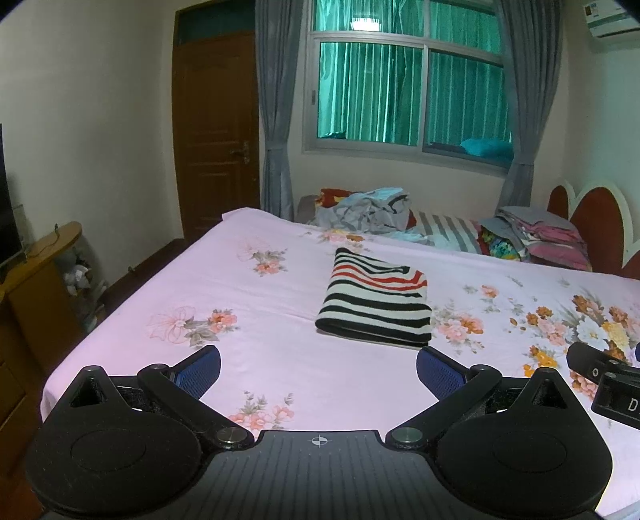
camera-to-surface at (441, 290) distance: 72 cm
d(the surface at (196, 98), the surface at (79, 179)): 115 cm
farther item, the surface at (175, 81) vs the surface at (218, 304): the surface at (175, 81)
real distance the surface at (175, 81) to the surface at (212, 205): 119 cm
